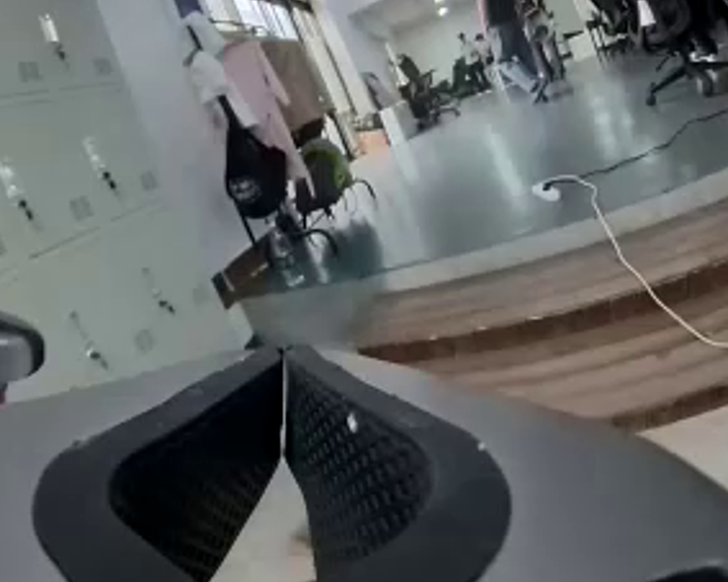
depth reading for point (454, 27)	17.8 ft.
measured depth of point (330, 55)	16.8 ft.
greater camera distance (point (459, 289), point (343, 16))	Point (343, 16).
